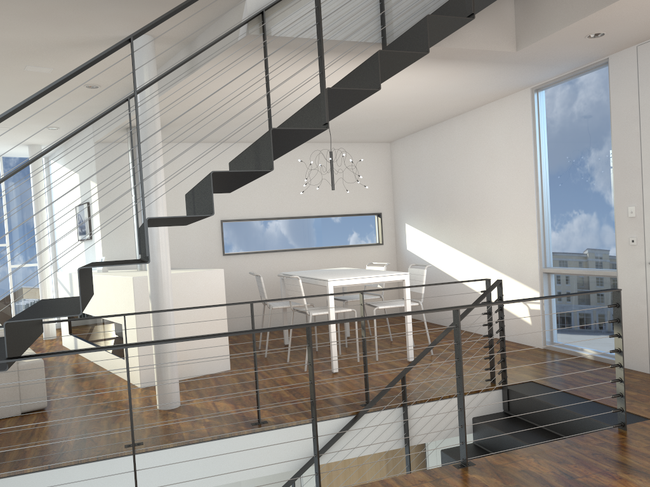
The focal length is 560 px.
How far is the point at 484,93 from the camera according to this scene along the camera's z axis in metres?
4.81

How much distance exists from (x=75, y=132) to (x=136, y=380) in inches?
86.7

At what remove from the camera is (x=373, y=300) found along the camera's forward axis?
23.2 feet

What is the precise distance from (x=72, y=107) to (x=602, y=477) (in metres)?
5.11

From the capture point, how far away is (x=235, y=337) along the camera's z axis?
20.7 feet

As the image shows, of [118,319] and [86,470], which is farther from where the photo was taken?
[118,319]

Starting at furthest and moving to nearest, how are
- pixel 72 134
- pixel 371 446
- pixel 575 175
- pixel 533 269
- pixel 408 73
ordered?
1. pixel 533 269
2. pixel 575 175
3. pixel 408 73
4. pixel 371 446
5. pixel 72 134

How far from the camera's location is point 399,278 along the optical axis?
4513 mm

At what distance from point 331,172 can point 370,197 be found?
200 cm

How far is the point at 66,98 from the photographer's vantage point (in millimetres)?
4927

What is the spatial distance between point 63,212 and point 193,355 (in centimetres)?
393

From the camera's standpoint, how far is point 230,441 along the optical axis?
3.11 meters

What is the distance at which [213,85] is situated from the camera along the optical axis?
13.3 ft

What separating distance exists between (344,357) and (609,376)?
2068mm

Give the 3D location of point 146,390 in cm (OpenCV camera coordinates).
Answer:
(-132, 98, 418)

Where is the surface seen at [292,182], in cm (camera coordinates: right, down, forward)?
(-39, -90, 669)

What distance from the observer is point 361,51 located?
139 inches

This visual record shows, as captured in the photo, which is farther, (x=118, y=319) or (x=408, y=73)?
(x=118, y=319)

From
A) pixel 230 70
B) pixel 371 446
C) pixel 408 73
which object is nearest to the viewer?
pixel 371 446

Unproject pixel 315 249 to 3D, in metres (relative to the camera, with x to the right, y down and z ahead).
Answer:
(-0.12, -0.11, 6.79)

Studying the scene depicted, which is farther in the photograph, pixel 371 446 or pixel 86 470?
pixel 371 446

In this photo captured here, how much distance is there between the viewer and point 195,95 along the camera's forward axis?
4.31 m

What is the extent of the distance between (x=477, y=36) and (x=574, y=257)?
193 cm
